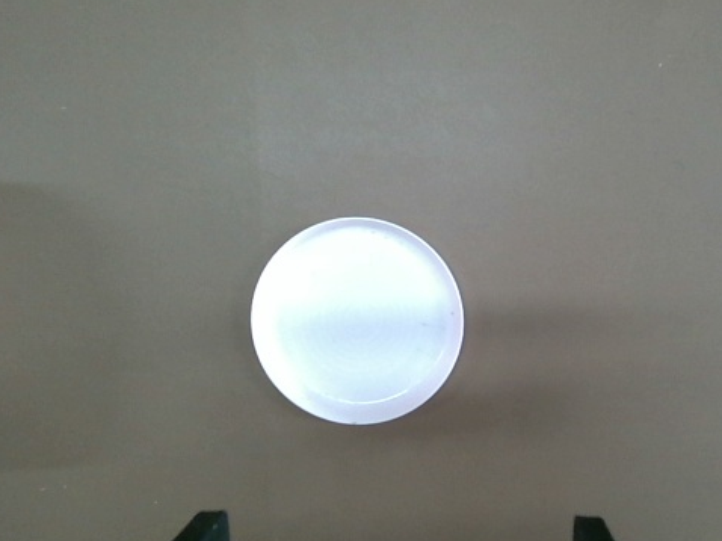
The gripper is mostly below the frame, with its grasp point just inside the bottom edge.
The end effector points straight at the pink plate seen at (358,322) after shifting 63 millimetres to the left and 12 millimetres up.
